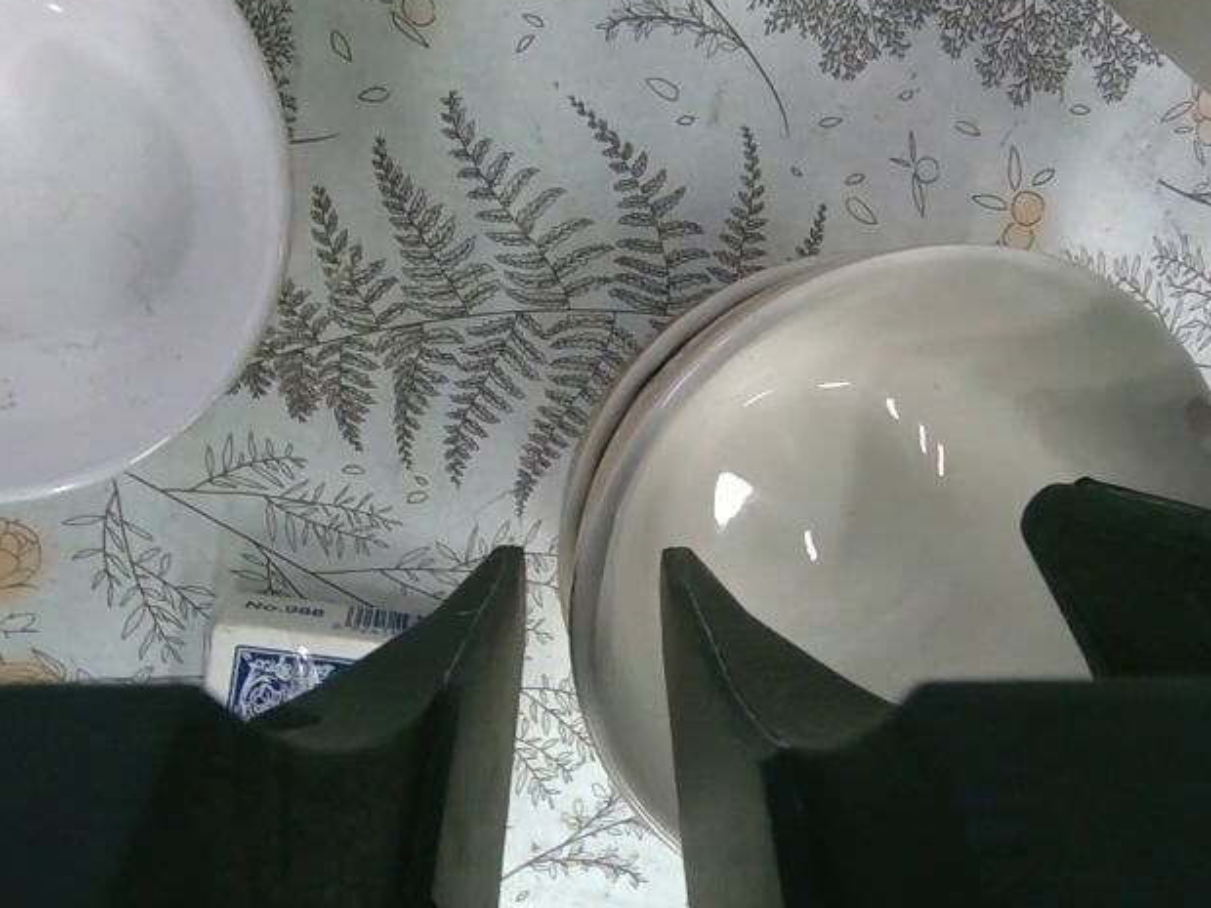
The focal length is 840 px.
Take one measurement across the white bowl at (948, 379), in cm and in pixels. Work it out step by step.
Physical size ≈ 11.0 cm
Opposite edges: (570, 627), (1197, 375)
Size in the image = √((1197 - 570)² + (627 - 375)²) = 676 px
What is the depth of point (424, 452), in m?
0.209
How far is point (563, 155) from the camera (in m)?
0.200
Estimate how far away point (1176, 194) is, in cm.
23.1
